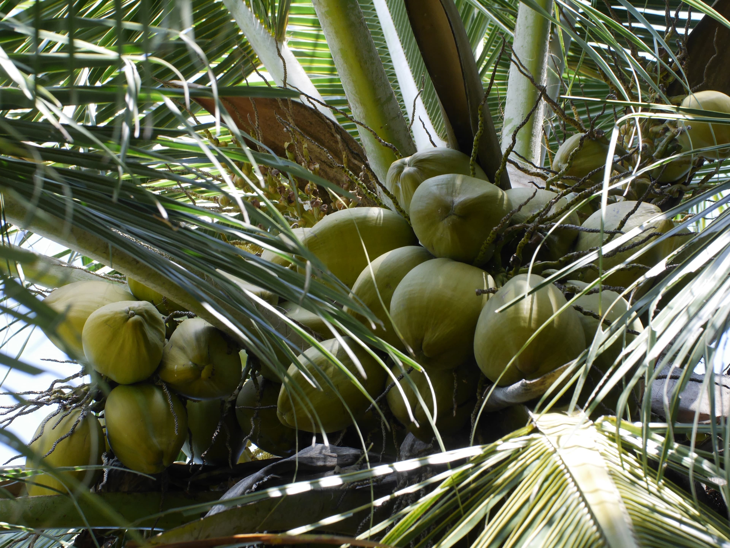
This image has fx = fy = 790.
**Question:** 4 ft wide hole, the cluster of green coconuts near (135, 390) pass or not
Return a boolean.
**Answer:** true

